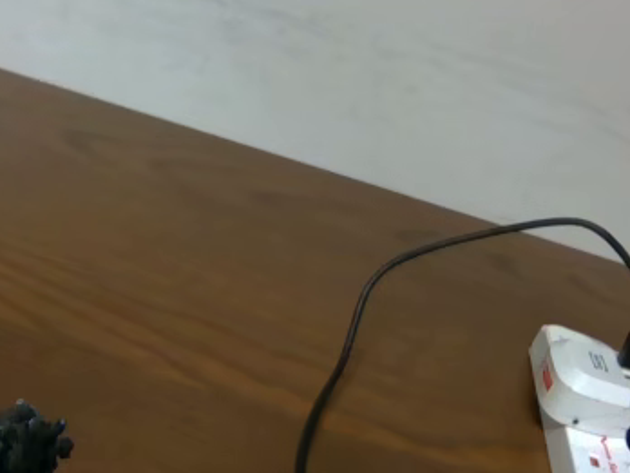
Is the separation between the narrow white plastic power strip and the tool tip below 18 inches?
yes
